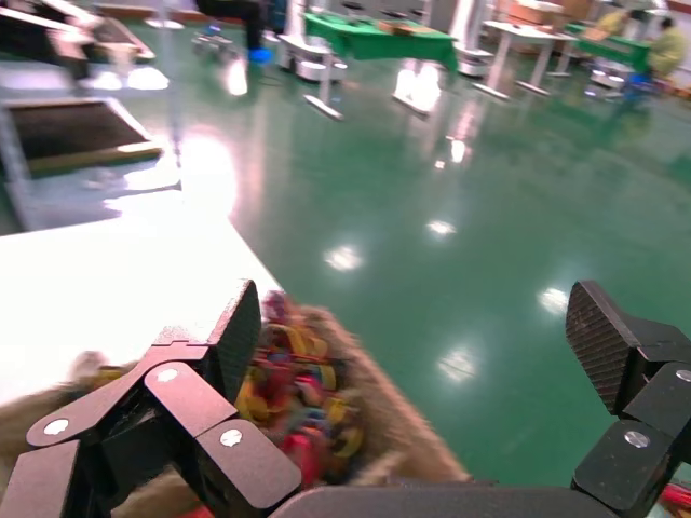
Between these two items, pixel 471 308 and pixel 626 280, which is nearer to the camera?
pixel 471 308

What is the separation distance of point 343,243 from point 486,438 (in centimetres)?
115.3

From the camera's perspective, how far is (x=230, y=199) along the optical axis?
252.2 cm

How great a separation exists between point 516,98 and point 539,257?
118.52 inches

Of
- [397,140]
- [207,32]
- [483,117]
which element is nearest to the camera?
[397,140]

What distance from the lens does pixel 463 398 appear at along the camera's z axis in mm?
1606

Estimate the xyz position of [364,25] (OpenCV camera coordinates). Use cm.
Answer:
(15.3, -181.4, 365.9)

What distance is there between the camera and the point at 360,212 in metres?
2.574

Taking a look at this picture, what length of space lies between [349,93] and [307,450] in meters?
4.224

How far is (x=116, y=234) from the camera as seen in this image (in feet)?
3.361

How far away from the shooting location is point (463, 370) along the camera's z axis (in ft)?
5.614

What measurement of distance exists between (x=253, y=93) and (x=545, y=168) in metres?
2.408

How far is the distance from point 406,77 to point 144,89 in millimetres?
3780

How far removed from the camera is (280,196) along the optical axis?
2.606 meters

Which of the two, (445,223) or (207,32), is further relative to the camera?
(207,32)

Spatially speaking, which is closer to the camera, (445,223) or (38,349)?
(38,349)

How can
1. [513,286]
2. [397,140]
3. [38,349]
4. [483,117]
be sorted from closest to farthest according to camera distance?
[38,349] < [513,286] < [397,140] < [483,117]

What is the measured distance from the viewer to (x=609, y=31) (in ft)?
18.638

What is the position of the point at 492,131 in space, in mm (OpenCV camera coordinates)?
(1237, -1070, 3861)

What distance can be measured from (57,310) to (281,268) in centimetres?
127.7

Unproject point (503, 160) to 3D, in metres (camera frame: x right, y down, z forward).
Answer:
(1.162, -0.724, 3.374)

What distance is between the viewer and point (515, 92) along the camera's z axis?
16.344 ft

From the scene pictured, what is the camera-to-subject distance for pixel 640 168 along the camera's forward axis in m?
3.615
